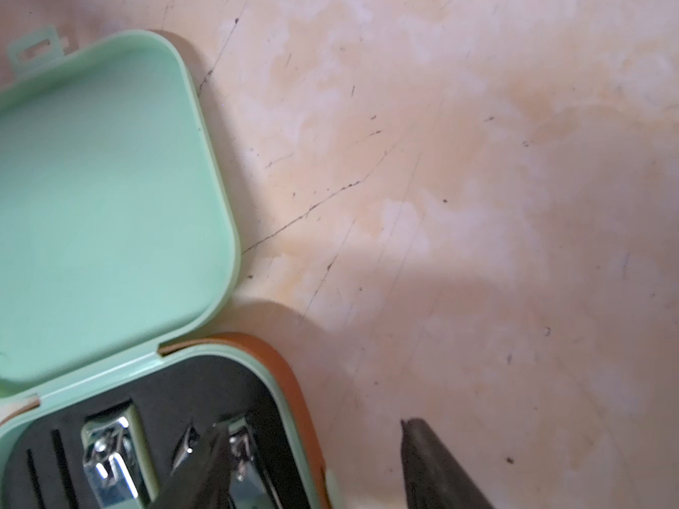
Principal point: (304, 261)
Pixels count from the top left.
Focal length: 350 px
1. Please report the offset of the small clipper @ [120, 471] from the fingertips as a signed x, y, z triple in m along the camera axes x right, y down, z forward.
(-0.062, 0.015, 0.018)
